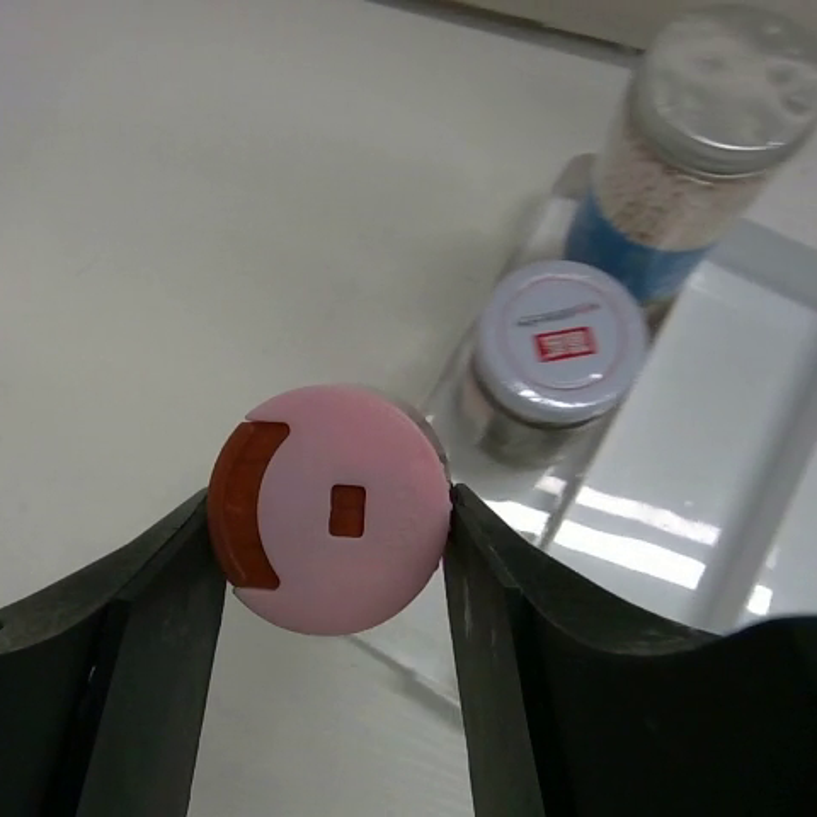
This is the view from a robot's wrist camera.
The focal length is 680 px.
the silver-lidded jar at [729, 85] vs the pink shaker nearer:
the pink shaker
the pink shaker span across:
1.8 inches
